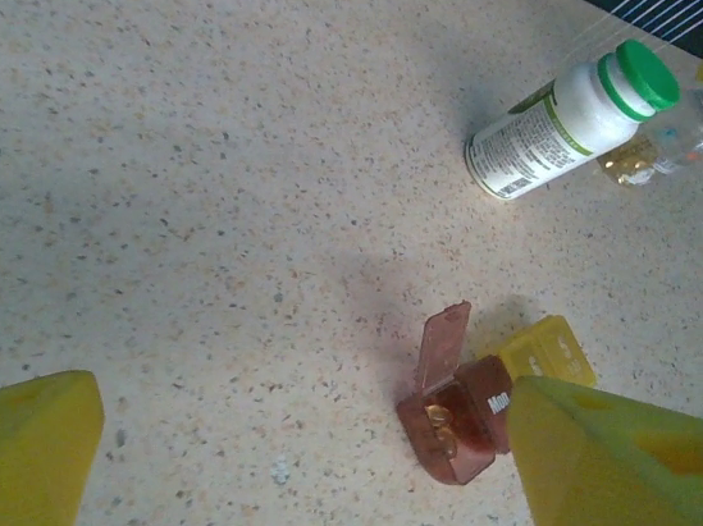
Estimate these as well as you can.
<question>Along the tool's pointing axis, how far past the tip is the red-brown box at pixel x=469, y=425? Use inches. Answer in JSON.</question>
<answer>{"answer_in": 3}</answer>
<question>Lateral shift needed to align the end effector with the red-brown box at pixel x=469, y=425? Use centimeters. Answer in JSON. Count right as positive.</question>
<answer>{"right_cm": 7}</answer>
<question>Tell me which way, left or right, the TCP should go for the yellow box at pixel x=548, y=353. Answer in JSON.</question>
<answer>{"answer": "right"}</answer>
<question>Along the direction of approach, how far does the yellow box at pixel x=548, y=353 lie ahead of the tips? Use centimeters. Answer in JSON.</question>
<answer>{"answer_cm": 13}</answer>
